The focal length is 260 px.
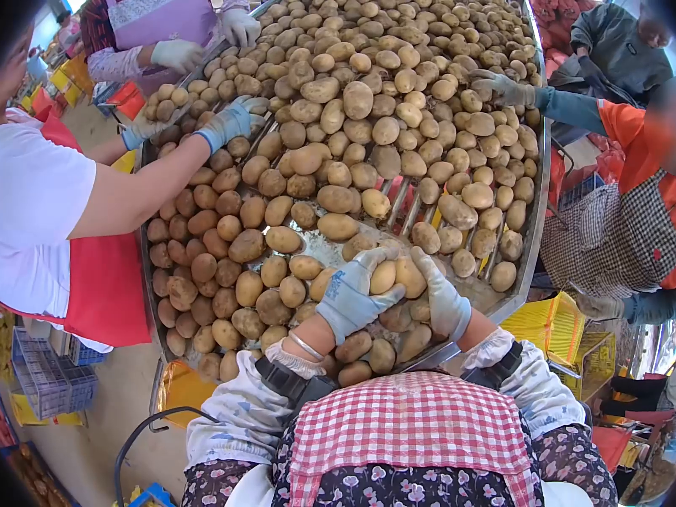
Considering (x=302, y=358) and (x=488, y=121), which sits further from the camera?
(x=488, y=121)

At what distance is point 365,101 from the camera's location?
0.420 meters

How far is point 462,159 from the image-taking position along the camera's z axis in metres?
0.469

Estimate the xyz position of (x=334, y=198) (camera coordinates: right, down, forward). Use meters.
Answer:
(-0.006, -0.093, 0.436)

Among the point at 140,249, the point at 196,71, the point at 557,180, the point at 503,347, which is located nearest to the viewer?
the point at 503,347

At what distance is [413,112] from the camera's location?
453 millimetres

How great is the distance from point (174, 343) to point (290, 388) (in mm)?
317

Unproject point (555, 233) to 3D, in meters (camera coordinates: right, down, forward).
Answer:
(0.816, -0.081, 0.720)

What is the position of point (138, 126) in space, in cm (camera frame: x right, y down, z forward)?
(-43.9, -28.1, 38.9)

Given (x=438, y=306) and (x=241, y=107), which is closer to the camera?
(x=438, y=306)

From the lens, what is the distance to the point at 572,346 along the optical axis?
0.529m

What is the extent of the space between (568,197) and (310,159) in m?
1.450

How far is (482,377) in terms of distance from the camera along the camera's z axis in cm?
27.0

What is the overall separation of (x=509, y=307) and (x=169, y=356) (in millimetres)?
694

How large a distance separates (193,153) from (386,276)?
1.216 ft

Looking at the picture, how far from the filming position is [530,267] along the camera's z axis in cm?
42.6

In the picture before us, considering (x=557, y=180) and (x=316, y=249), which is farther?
(x=557, y=180)

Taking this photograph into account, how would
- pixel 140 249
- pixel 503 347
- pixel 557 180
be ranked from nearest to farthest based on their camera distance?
pixel 503 347, pixel 140 249, pixel 557 180

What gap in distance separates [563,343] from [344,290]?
2.481 feet

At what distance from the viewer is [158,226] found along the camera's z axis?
45.6cm

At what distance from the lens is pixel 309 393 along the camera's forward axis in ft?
0.924

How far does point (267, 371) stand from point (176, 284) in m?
0.252

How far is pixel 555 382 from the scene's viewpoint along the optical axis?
0.222 m
